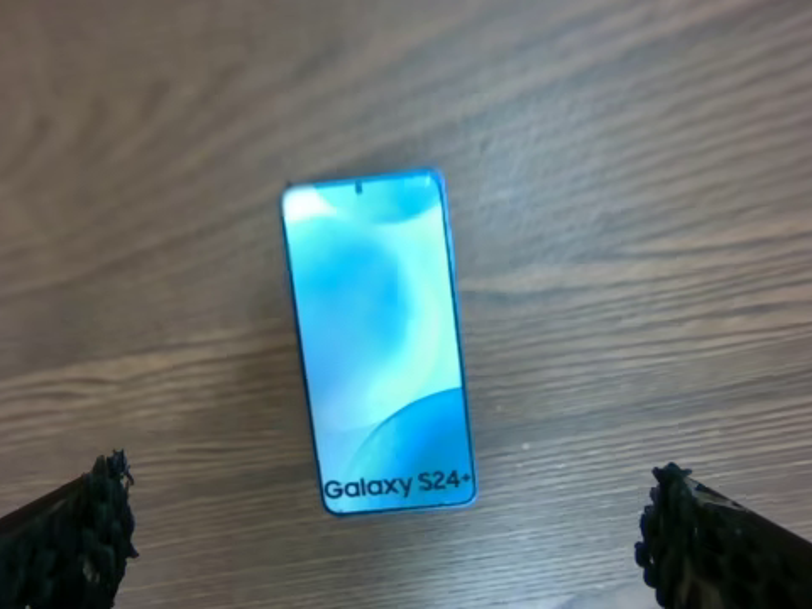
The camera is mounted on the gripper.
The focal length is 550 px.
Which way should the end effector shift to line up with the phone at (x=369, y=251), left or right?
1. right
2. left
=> 2
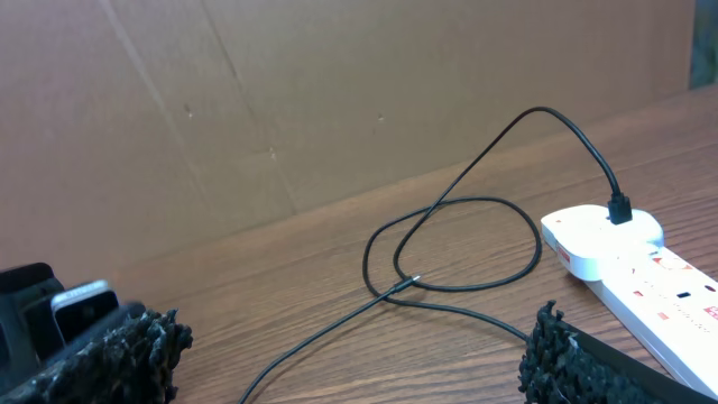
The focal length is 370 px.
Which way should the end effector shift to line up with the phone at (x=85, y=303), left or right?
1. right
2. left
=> 2
